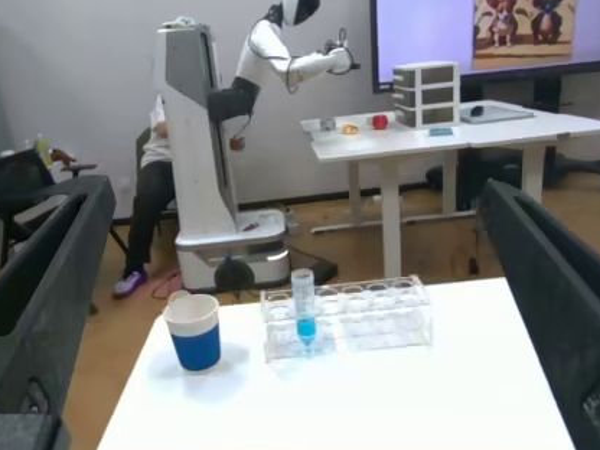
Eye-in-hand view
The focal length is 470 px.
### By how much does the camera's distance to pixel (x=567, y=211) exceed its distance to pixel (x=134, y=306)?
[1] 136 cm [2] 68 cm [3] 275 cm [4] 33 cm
2

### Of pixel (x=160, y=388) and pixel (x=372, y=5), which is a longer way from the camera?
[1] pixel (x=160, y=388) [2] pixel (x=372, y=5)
2

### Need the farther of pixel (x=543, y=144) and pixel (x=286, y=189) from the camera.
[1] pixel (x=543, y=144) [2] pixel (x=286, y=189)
2

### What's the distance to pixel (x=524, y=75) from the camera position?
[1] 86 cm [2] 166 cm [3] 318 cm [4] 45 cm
3

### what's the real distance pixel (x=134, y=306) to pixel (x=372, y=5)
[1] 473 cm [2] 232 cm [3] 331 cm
2

